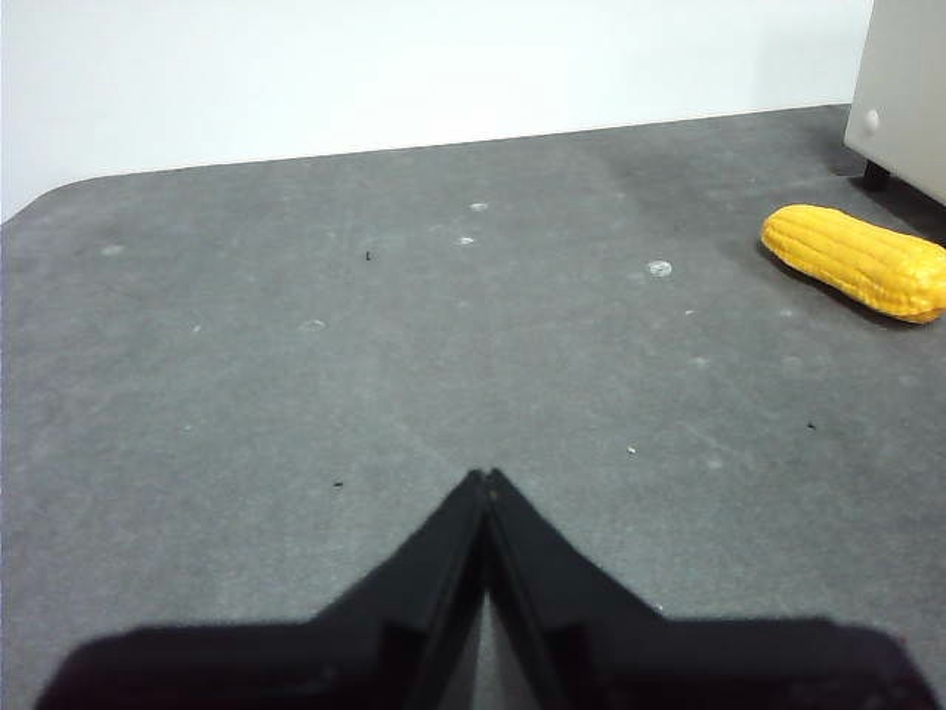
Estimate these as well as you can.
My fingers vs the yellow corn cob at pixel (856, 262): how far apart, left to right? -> right: 0.207 metres
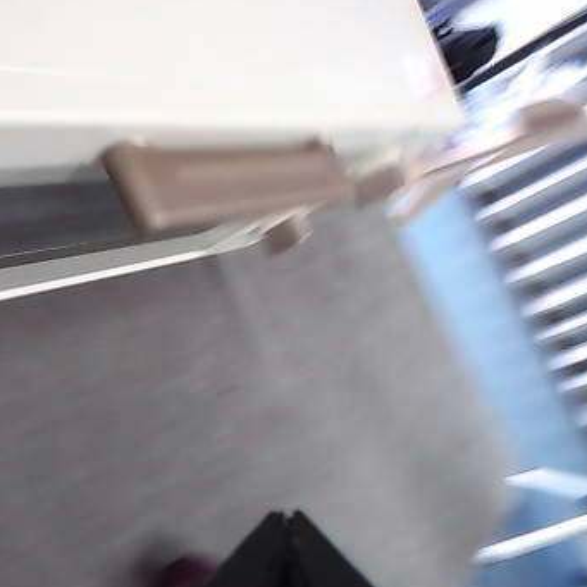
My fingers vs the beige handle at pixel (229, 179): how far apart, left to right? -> left: 0.020 metres
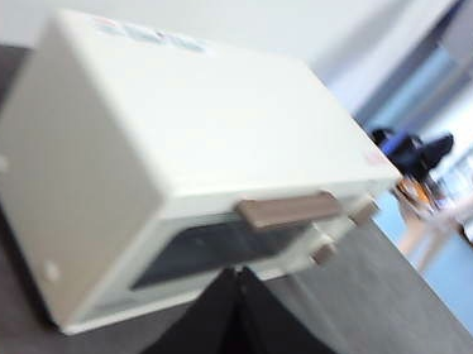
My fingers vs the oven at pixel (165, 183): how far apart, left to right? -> left: 0.049 metres
